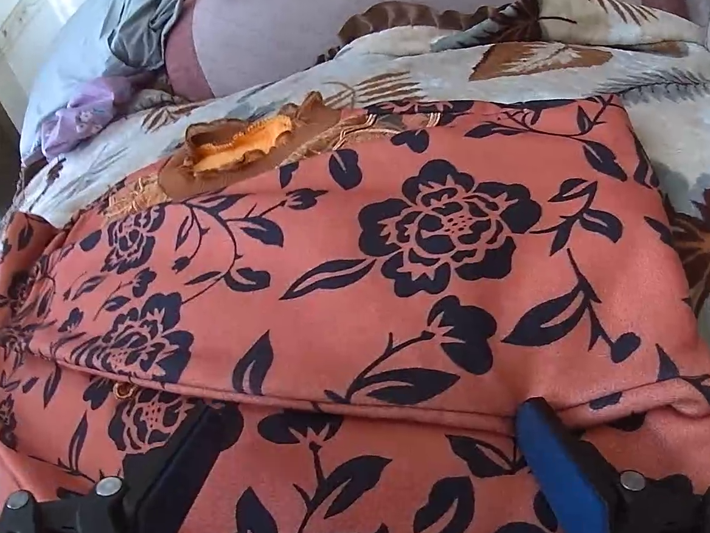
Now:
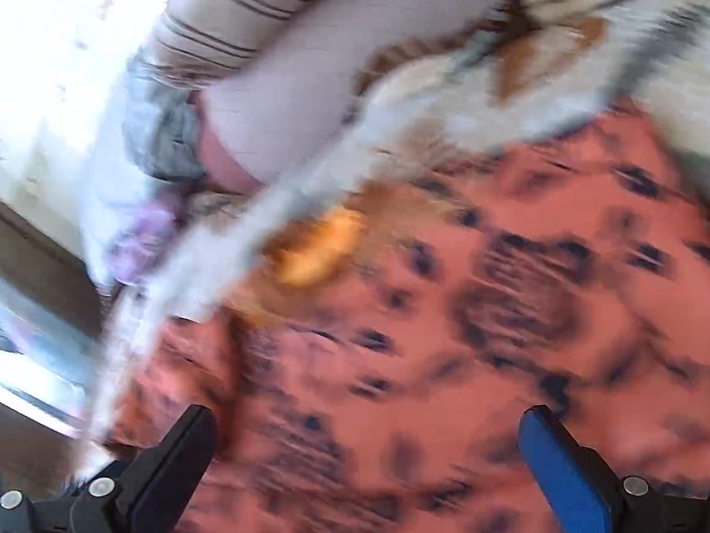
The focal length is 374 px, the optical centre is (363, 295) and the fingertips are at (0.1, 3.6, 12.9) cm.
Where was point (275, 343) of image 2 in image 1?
[158, 219]
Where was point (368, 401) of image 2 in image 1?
[236, 292]
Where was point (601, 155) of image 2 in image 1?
[575, 130]
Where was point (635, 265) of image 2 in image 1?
[587, 229]
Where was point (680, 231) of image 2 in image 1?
[643, 214]
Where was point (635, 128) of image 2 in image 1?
[616, 117]
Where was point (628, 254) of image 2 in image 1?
[582, 218]
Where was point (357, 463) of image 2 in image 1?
[200, 359]
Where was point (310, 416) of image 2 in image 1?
[164, 296]
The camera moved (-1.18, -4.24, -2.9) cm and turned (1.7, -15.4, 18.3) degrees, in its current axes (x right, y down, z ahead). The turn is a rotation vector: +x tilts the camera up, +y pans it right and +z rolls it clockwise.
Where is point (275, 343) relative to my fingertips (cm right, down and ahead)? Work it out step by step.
In image 1: (158, 219)
Lens distortion: noticeable, but triangulation still works here
Without the rotation = (158, 219) rotated by (-1.7, 15.4, -18.3) degrees = (264, 284)
Shift in y = 284 - 343 = -59 px
Pixels from centre = 284 - 295 = -11 px
Depth = (focal length * move down - pixels from centre * move ahead) / shift = (374 * (-4.24) - (-11) * (-2.9)) / (-59) = (-1585.76 - 31.9) / (-59) = -1617.66 / (-59) = 27.4 cm
Right of the camera = (x - centre x) * depth / focal length = (275 - 363) * 27.4 / 374 = -6.4 cm
Down from the camera = (y - centre y) * depth / focal length = (343 - 295) * 27.4 / 374 = 3.5 cm
Offset = (right, down, depth) - fingertips = (-6.4, 3.5, 27.4) - (0.1, 3.6, 12.9) = (-6.5, -0.1, 14.5) cm
Would closing now pinch that exact spot? no
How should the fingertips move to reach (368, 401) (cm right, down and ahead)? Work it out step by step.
In image 1: (236, 292)
Lens distortion: small
Without the rotation = (236, 292) rotated by (-1.7, 15.4, -18.3) degrees = (346, 325)
Shift in y = 325 - 401 = -76 px
Pixels from centre = 325 - 295 = 30 px
Depth = (focal length * move down - pixels from centre * move ahead) / shift = (374 * (-4.24) - 30 * (-2.9)) / (-76) = (-1585.76 - (-87)) / (-76) = -1498.76 / (-76) = 19.7 cm
Right of the camera ≈ 0.3 cm
Down from the camera ≈ 5.8 cm
Offset = (right, down, depth) - fingertips = (0.3, 5.8, 19.7) - (0.1, 3.6, 12.9) = (0.2, 2.2, 6.8) cm
Would closing now pinch that exact spot? no
